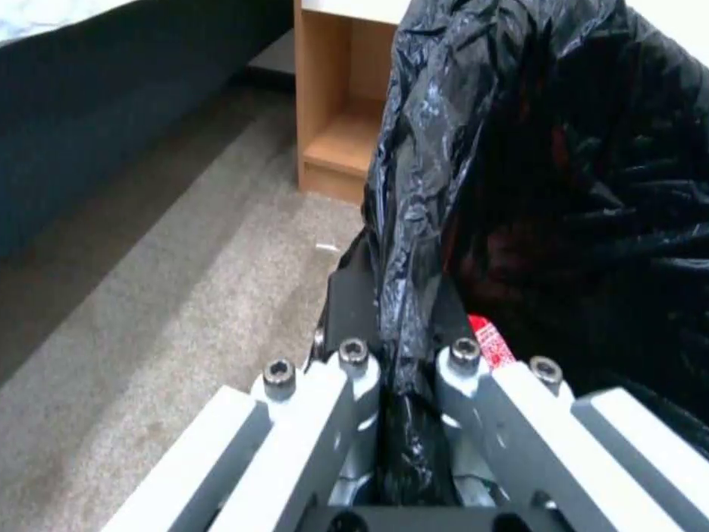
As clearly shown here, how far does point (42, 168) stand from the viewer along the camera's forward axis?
1.201 feet

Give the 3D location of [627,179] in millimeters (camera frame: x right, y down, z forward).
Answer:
(130, -31, 177)

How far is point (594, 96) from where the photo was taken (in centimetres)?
16.0

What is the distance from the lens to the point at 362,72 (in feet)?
3.114

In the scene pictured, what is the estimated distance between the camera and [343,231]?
713mm

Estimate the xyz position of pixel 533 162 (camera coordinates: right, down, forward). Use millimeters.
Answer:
(85, -37, 177)

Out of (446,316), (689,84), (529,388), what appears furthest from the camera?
(689,84)

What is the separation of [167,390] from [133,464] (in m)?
0.080

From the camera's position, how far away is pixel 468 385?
0.090 metres

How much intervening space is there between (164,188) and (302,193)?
296mm

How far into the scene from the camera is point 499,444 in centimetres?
8.2

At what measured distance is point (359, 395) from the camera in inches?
3.59

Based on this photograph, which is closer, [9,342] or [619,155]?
[619,155]

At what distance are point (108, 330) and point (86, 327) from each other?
3.6 cm

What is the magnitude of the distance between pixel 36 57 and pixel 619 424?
18.58 inches

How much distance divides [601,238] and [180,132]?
976mm

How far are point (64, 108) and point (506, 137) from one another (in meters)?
0.431

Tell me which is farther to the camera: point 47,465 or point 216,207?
point 216,207

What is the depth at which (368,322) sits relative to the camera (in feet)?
0.350

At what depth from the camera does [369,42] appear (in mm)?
910

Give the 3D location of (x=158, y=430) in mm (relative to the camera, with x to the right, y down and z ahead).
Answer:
(-244, 154, 459)

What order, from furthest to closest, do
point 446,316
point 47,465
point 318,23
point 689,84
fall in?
point 318,23, point 47,465, point 689,84, point 446,316

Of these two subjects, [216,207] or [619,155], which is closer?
[619,155]
